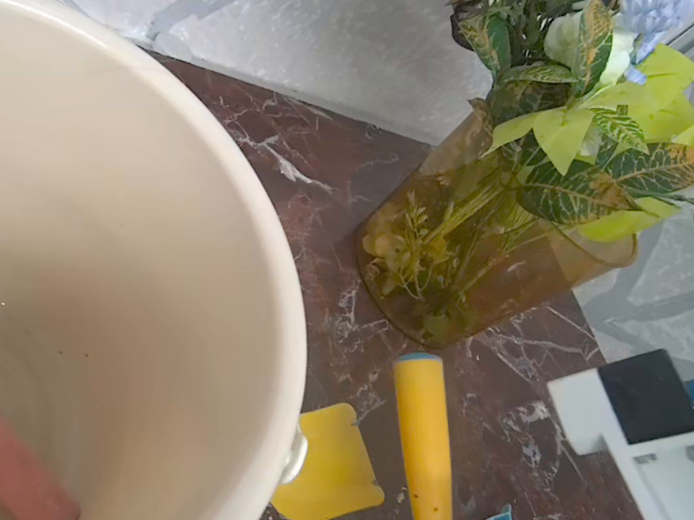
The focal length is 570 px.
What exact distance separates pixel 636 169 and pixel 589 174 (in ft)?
0.241

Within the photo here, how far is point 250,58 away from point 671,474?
516 mm

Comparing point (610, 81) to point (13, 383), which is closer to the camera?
point (13, 383)

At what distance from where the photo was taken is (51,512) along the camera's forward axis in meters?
0.248

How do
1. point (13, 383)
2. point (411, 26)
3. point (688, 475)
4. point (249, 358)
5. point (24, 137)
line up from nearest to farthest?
point (249, 358), point (24, 137), point (688, 475), point (13, 383), point (411, 26)

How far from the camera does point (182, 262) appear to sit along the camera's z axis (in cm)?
25.0

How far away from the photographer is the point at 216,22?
571mm

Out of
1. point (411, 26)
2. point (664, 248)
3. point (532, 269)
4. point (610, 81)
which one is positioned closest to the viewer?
point (610, 81)

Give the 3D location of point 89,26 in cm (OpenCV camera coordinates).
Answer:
(-10.3, -8.8, 21.4)

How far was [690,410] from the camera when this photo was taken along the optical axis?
0.850 feet

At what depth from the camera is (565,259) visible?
1.617 ft

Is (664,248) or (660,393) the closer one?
(660,393)

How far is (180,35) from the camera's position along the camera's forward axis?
564mm

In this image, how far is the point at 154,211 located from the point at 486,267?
1.131ft

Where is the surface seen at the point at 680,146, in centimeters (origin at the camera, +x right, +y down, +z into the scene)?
(23.1, -7.6, 48.9)

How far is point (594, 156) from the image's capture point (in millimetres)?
456

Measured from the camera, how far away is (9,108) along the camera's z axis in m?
0.219

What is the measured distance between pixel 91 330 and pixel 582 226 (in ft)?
1.185

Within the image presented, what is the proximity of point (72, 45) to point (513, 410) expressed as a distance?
52.4 cm

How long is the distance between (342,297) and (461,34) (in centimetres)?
21.9

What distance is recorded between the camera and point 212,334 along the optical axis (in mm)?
234

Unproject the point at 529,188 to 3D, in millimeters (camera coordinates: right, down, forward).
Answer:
(121, -46, 449)

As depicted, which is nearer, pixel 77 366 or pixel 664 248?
pixel 77 366
